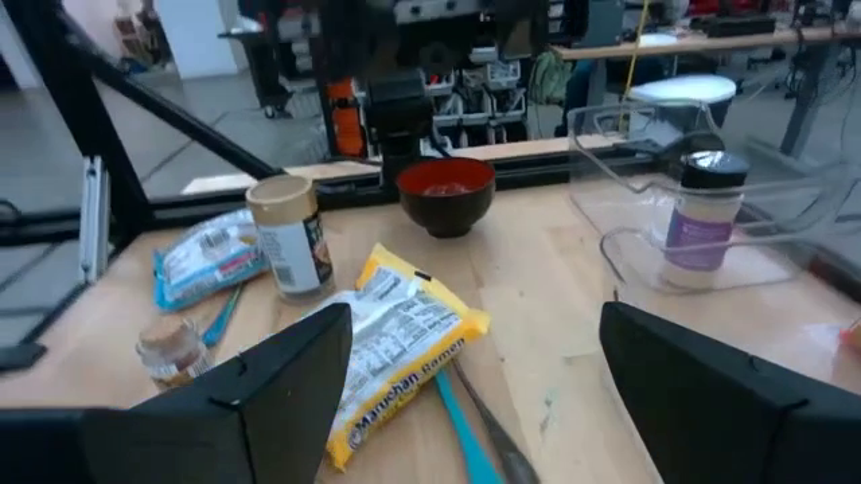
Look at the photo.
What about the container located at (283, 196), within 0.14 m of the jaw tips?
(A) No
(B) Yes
A
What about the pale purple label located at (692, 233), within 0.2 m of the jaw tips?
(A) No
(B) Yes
A
